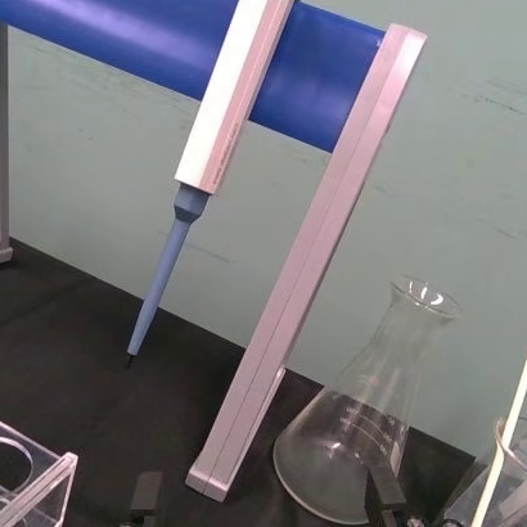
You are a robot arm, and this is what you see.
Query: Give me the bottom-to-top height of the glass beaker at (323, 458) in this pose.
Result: It's 14.8 cm tall.
